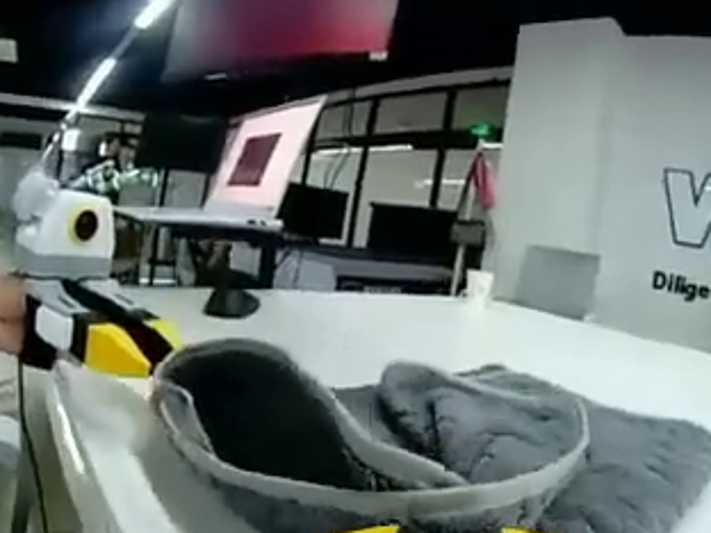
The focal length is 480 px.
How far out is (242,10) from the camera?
2.947 feet

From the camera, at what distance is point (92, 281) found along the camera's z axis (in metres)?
0.341

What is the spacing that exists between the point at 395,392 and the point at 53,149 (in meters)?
7.019

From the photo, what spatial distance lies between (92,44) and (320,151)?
10.231 feet

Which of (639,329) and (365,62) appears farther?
(639,329)

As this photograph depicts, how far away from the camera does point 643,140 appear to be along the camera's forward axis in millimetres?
2511

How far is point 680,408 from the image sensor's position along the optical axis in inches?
17.29

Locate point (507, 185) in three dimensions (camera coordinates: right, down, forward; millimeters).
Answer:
(953, -529, 2947)

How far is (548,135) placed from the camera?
9.058ft

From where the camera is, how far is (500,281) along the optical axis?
115.42 inches

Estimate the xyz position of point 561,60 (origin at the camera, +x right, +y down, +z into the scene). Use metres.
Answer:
(1.268, -1.368, 2.708)

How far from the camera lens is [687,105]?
7.571 ft

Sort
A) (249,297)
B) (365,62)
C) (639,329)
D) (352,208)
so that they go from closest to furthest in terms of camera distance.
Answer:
(249,297)
(365,62)
(639,329)
(352,208)

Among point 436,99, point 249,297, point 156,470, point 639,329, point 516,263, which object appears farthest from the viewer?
point 436,99

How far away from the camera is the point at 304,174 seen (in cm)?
576.3

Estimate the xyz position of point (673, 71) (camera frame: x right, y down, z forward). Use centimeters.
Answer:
(191.1, -129.1, 236.2)

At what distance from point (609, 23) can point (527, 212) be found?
1.398 metres

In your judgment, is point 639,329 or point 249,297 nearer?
point 249,297

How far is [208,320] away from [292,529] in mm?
461

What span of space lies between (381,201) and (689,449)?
15.185ft

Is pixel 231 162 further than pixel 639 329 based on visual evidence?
No

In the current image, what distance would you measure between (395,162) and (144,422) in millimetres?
4624

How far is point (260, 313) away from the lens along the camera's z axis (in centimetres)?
68.9
